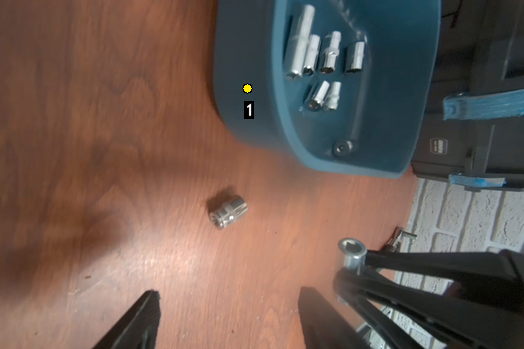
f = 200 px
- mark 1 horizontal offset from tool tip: right: 0.3 in
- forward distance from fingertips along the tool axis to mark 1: 1.6 in
